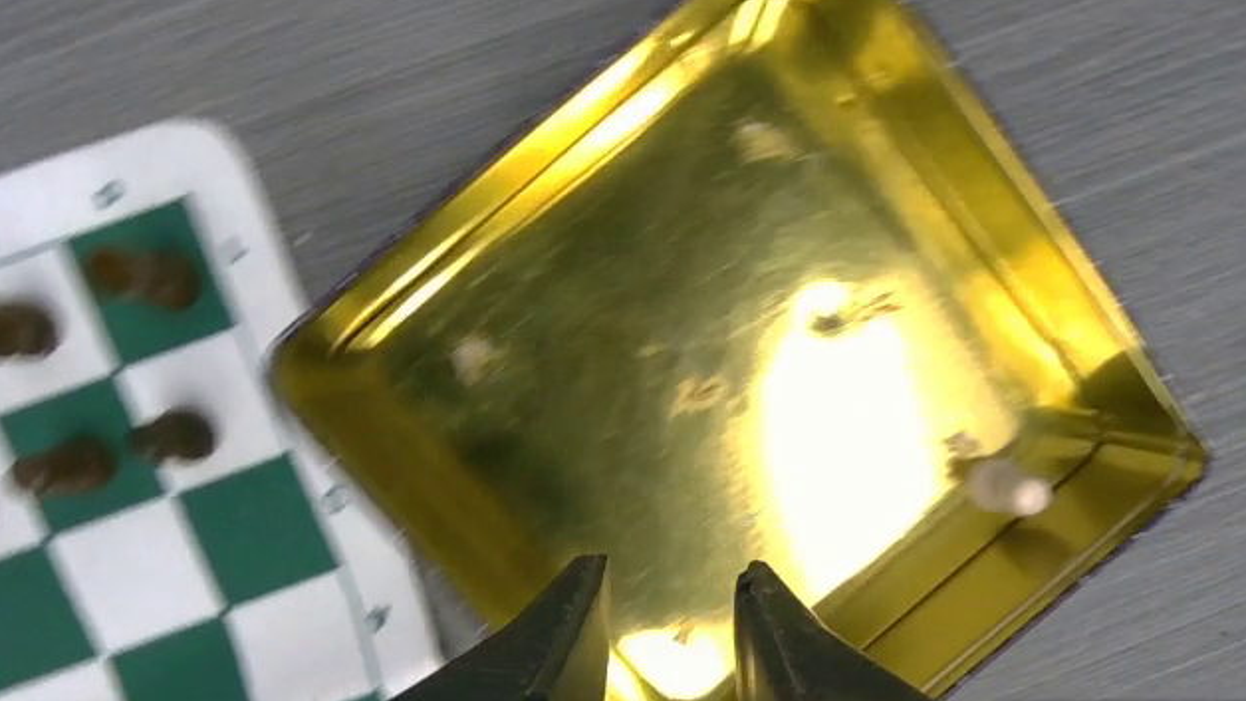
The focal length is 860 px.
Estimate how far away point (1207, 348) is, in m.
0.266
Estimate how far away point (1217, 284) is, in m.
0.264
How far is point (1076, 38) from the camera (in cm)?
25.0
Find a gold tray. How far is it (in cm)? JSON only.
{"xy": [647, 286], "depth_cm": 24.6}
